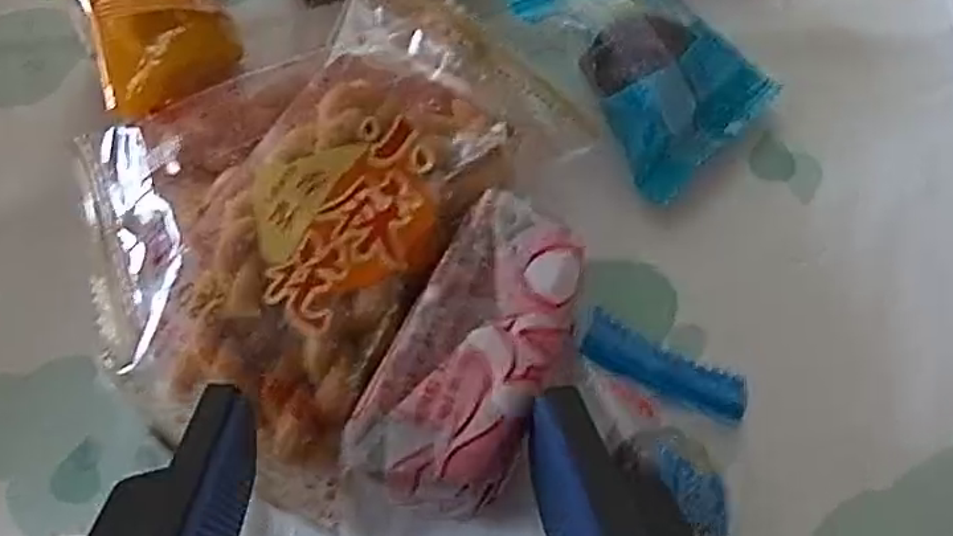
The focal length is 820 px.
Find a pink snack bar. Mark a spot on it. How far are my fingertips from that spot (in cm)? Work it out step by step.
Where the fingertips would meet: pixel (396, 412), depth ≈ 12.9 cm
Pink snack bar: pixel (440, 417), depth ≈ 11.9 cm
Ahead = object depth − fingertip depth = 11.9 − 12.9 = -1.0 cm
Right of the fingertips ≈ 0.6 cm
Down from the fingertips ≈ -0.2 cm
Total distance = √(ahead² + right² + down²) = √((-1.0)² + 0.6² + (-0.2)²) = 1.2 cm
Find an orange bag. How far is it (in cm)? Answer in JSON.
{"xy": [159, 29], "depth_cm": 17.8}
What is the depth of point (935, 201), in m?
0.16
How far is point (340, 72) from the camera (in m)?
0.15
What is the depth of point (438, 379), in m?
0.12
